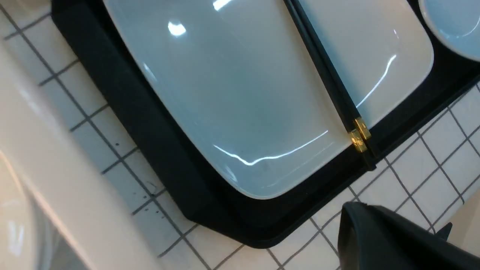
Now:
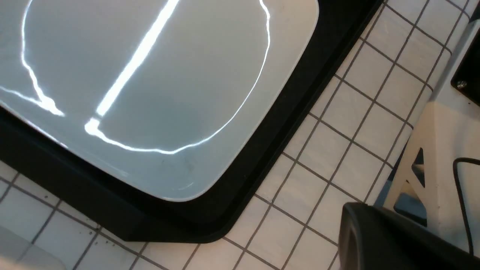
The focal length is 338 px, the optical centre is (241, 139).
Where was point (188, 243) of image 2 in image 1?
[235, 240]
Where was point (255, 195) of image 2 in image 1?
[311, 217]
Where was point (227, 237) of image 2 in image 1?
[271, 249]
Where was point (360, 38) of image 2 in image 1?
[448, 105]
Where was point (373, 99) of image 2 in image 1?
[440, 164]
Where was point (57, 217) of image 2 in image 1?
[120, 167]
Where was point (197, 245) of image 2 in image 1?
[240, 245]
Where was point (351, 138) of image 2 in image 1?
[410, 194]
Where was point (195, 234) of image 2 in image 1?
[244, 234]
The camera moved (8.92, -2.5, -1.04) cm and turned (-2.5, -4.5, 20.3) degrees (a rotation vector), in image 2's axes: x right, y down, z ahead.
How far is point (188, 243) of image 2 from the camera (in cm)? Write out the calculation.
In image 1: (235, 240)
Lens distortion: small
With the camera's turn undone = (235, 240) rotated by (2.5, 4.5, -20.3) degrees = (294, 216)
Disparity in x = 294 − 188 = 106 px
Pixels from centre = 294 − 241 = 53 px
Depth = (focal length × move right − pixels from centre × move ahead) ÷ disparity = (338 × 8.92 − 53 × (-1.04)) ÷ 106 = (3014.96 − (-55.12)) ÷ 106 = 3070.08 ÷ 106 = 29.0 cm
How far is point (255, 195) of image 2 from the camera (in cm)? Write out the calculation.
In image 1: (311, 217)
Lens distortion: small
With the camera's turn undone = (311, 217) rotated by (2.5, 4.5, -20.3) degrees = (359, 169)
Disparity in x = 359 − 255 = 104 px
Pixels from centre = 359 − 241 = 118 px
Depth = (focal length × move right − pixels from centre × move ahead) ÷ disparity = (338 × 8.92 − 118 × (-1.04)) ÷ 104 = (3014.96 − (-122.72)) ÷ 104 = 3137.68 ÷ 104 = 30.2 cm
